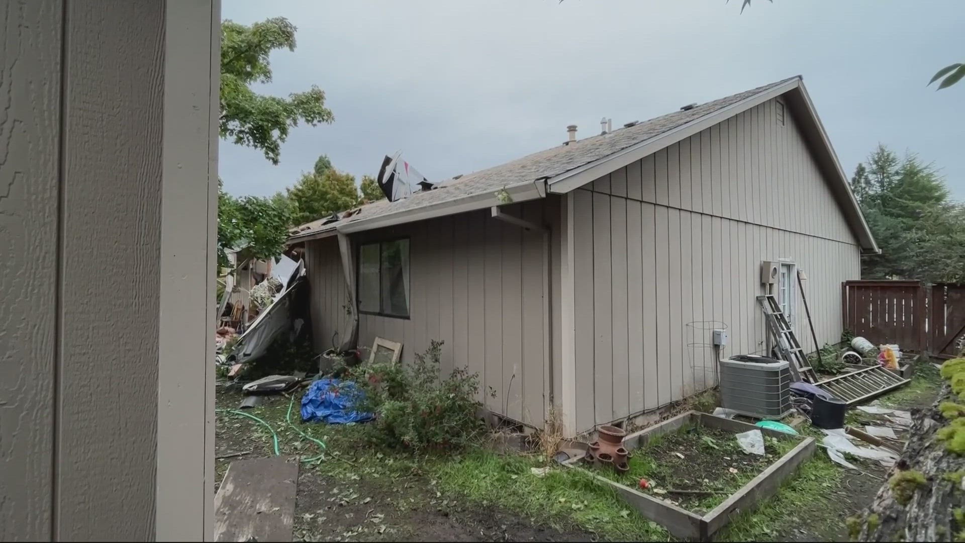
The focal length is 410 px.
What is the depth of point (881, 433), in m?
4.34
